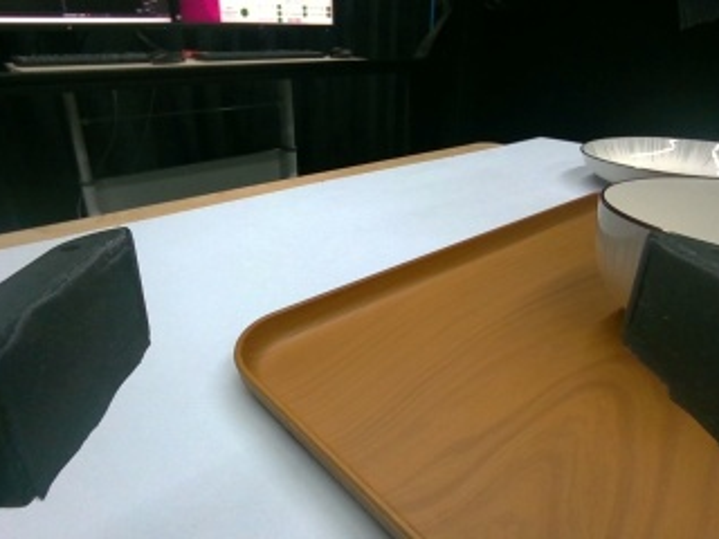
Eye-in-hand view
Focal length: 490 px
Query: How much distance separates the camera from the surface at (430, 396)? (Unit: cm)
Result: 19.5 cm.
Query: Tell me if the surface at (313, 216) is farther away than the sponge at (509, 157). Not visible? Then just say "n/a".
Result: n/a
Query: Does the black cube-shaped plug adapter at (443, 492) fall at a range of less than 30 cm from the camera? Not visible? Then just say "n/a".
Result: n/a
